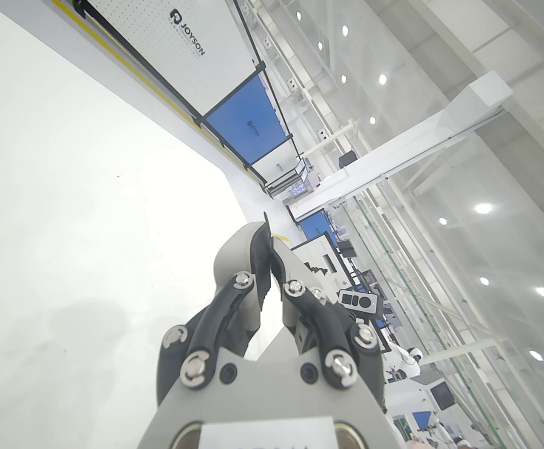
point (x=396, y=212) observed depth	475 centimetres
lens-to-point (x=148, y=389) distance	20 centimetres
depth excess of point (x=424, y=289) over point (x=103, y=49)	342 centimetres
